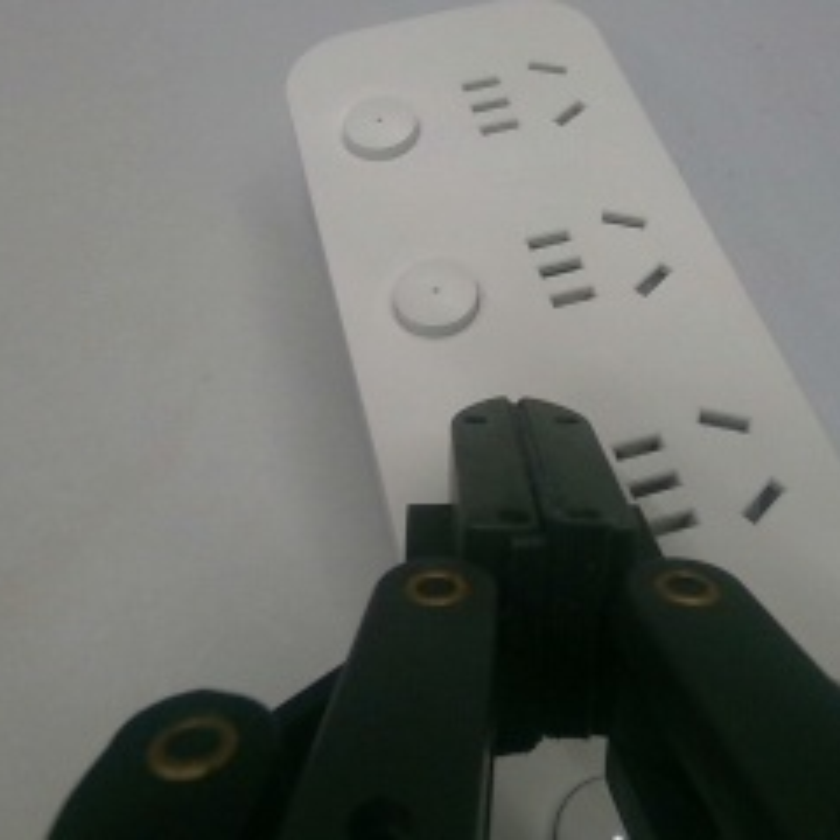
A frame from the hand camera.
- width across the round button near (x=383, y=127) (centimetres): 1.4
